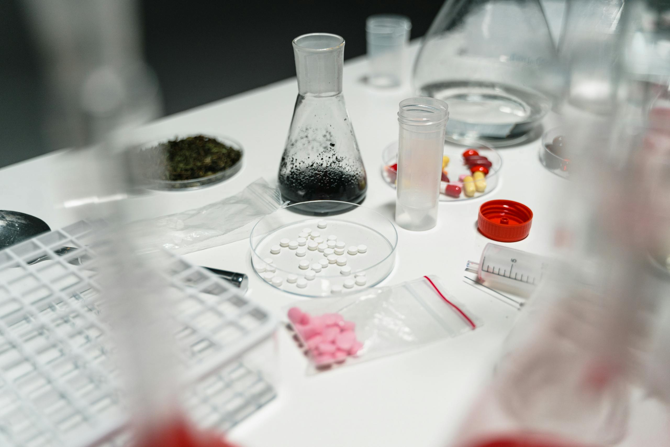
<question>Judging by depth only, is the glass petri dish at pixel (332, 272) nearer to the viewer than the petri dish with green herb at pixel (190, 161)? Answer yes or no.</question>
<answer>Yes.</answer>
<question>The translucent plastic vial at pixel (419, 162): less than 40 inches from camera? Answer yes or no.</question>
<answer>Yes.</answer>
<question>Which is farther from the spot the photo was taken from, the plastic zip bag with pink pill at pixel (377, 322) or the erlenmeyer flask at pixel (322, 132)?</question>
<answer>The erlenmeyer flask.</answer>
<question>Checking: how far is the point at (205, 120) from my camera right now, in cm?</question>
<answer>73.2 centimeters.</answer>
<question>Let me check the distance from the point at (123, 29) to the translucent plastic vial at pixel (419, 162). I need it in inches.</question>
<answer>11.8 inches.</answer>
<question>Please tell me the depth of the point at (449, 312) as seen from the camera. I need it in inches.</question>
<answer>18.8 inches.</answer>
